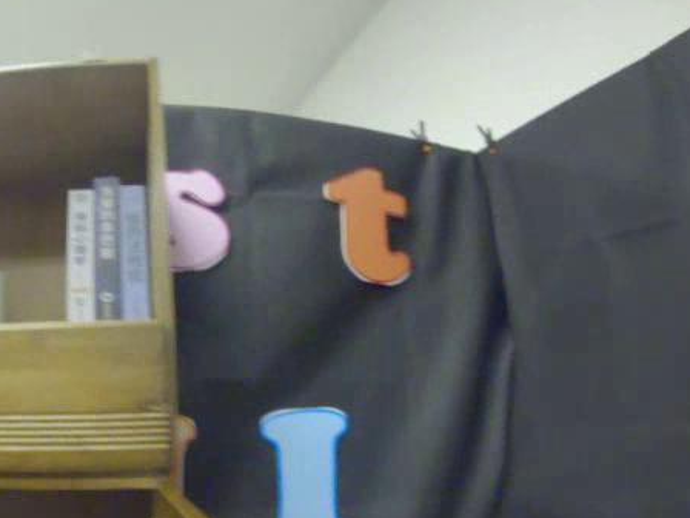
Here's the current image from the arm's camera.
<question>Determine whether point x=77, y=76 is located at a distance greater than 100 centimetres from the camera. Return a boolean.</question>
<answer>false</answer>
<question>what is distance of point x=244, y=437 to the camera
Give it in cm.</question>
<answer>roughly 77.0 centimetres</answer>
<question>Need to know if point x=234, y=47 is further from the camera than point x=234, y=464. Return a boolean.</question>
<answer>true</answer>
<question>depth of point x=532, y=253
Give it in cm.</question>
<answer>roughly 102.5 centimetres</answer>
<question>Find the distance between point x=518, y=501 and the camera. Give it in cm.</question>
<answer>roughly 86.8 centimetres</answer>
<question>How far does the camera sit from point x=421, y=355 (cm)?</question>
<answer>roughly 97.0 centimetres</answer>
